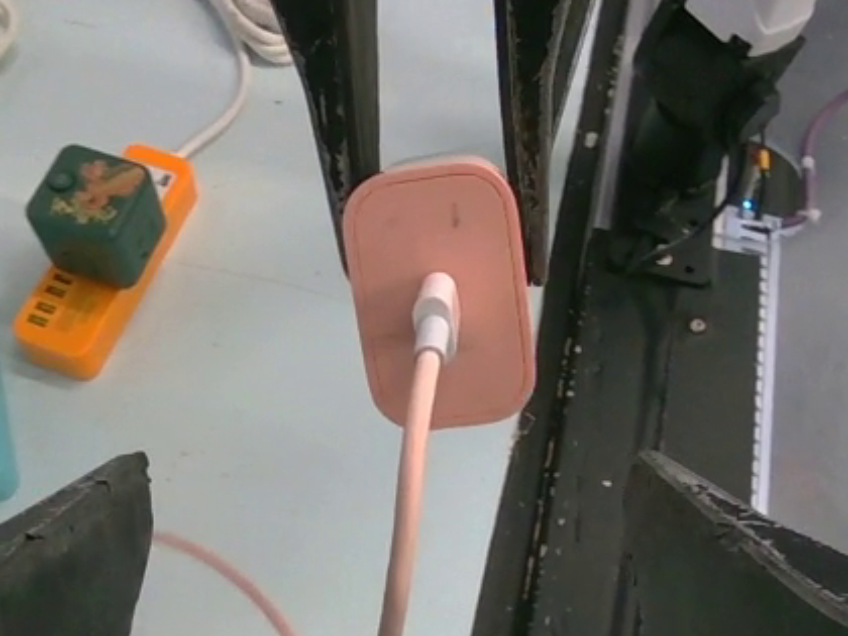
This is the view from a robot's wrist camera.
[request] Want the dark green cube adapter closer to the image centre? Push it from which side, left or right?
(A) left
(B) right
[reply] A
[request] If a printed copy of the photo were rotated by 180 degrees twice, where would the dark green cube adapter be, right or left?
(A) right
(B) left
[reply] B
